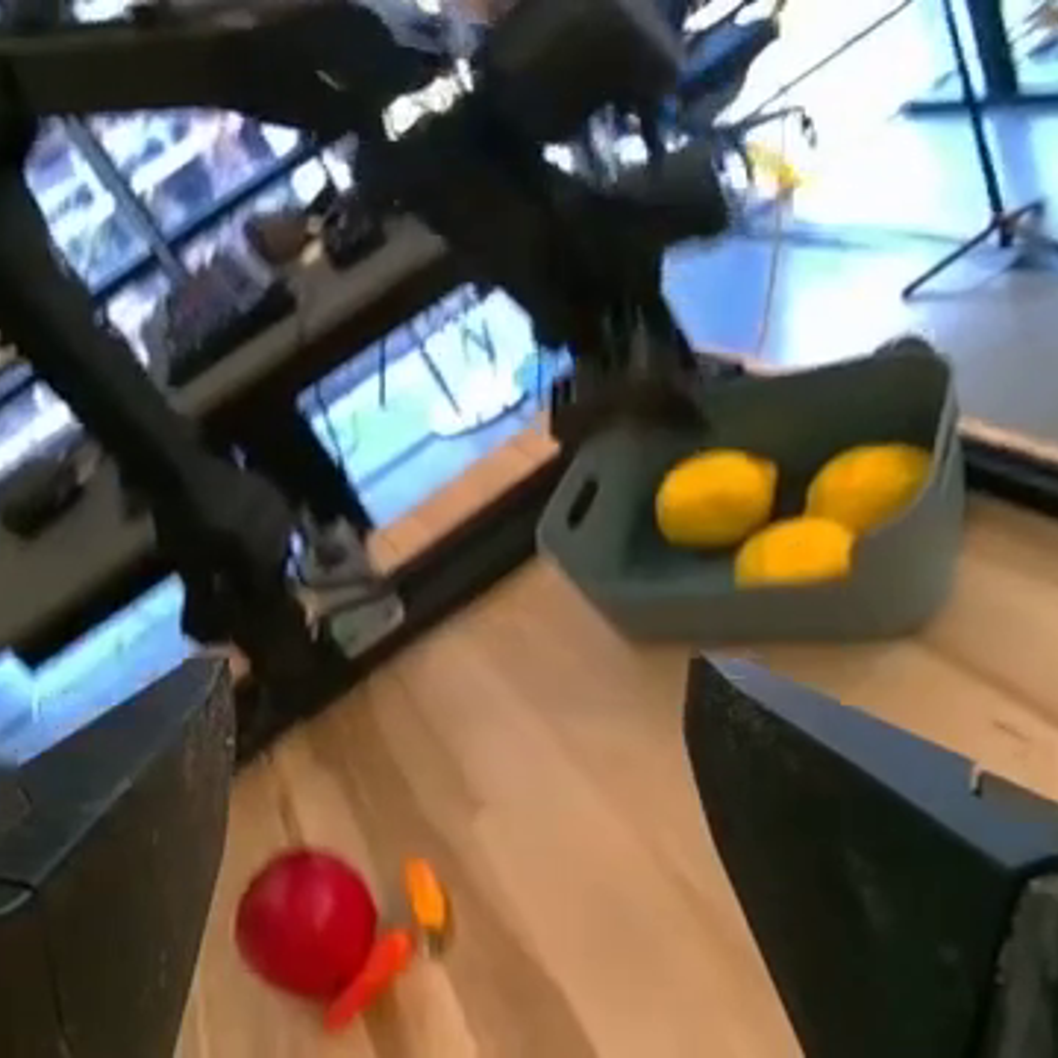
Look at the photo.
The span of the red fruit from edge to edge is 6.5cm.
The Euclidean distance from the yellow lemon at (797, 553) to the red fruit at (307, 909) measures 28.8cm.
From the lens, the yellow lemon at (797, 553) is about 45.4cm away.
